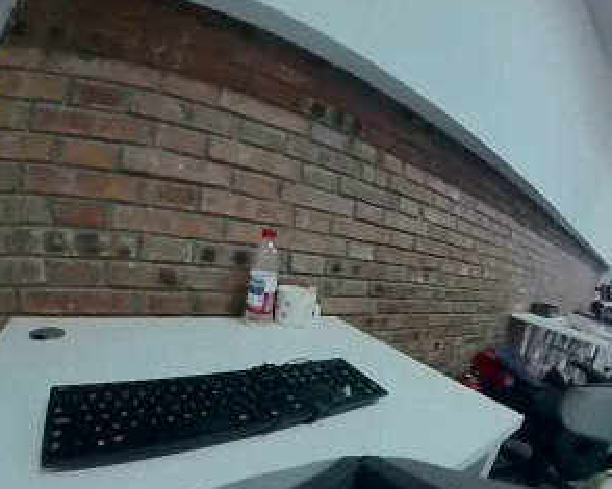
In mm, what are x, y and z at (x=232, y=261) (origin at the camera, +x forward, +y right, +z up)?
(753, -176, -37)

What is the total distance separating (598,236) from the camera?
2089 millimetres

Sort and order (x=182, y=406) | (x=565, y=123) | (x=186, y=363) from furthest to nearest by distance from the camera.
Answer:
(x=565, y=123), (x=186, y=363), (x=182, y=406)

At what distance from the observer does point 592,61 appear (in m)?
1.574

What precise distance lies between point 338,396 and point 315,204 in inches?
22.06

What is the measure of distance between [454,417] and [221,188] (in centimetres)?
65.9

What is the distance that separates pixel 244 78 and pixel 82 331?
62.8cm

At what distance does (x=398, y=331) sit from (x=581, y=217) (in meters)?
1.770

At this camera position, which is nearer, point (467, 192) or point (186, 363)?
point (186, 363)

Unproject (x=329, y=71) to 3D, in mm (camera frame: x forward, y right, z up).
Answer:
(820, 53, 464)

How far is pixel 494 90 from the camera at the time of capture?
975 millimetres

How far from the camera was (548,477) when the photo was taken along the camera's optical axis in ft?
3.062

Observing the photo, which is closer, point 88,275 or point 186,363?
point 186,363

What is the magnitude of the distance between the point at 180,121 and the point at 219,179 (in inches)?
5.91

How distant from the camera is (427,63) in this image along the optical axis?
796 millimetres

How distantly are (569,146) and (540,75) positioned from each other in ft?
1.776

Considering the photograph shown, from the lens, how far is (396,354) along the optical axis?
0.653m

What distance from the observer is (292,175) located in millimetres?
809

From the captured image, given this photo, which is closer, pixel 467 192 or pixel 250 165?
pixel 250 165

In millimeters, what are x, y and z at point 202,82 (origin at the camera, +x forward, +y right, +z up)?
(674, -227, 357)

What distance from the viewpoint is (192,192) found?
2.275 ft

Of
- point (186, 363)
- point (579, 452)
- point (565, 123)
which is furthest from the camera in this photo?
point (565, 123)

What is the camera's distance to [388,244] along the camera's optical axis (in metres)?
1.004
